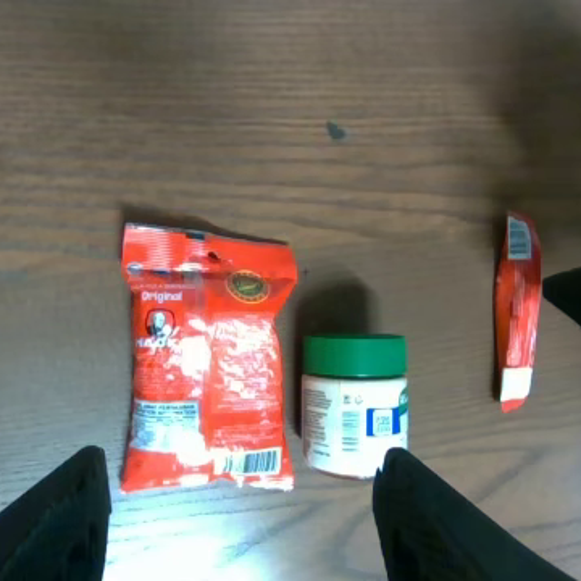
**Question:** If this photo were mirrored left-to-right, would the green ribbed lid near (339, 355) then appear to the right of the barcode near (518, 236)?
**Answer:** yes

**Question:** If the green ribbed lid near (339, 355) tows the thin red crinkly packet near (210, 281) behind it, which way is the pair heading in the image, left or right?
**Answer:** right

**Question:** If you tore the picture into two strips with a vertical tear separating the thin red crinkly packet near (210, 281) from the barcode near (518, 236), which strip would the barcode near (518, 236) be on, the left or right strip?
**Answer:** right

